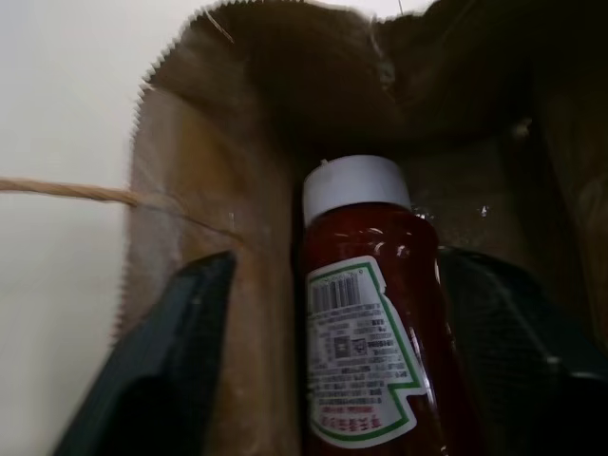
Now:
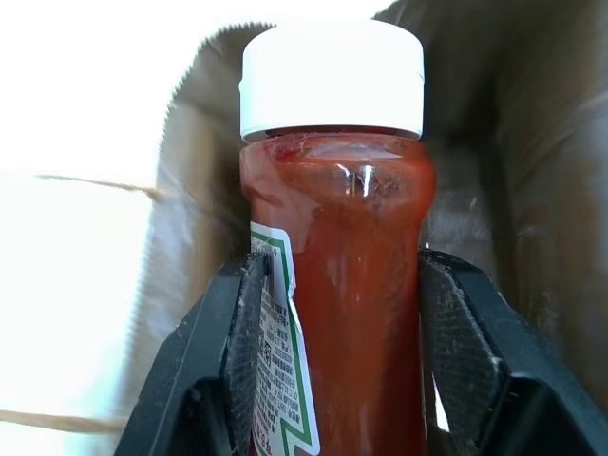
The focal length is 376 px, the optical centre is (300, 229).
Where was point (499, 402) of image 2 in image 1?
on the gripper
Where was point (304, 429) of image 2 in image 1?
moved
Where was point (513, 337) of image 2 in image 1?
on the gripper
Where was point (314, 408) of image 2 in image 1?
moved
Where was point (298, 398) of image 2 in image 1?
moved
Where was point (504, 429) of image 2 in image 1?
on the gripper
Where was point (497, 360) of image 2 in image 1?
on the gripper
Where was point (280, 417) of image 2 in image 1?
moved
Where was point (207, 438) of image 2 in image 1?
on the gripper
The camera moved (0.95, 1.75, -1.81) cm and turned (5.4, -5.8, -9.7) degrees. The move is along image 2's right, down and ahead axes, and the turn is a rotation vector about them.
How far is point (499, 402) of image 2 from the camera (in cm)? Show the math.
Same point in image 1: it moves with the camera, so can't triangulate
Depth by eye: about 5.9 cm
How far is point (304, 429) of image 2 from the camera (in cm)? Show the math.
Same point in image 1: it moved, so can't triangulate
Depth by eye: about 8.9 cm
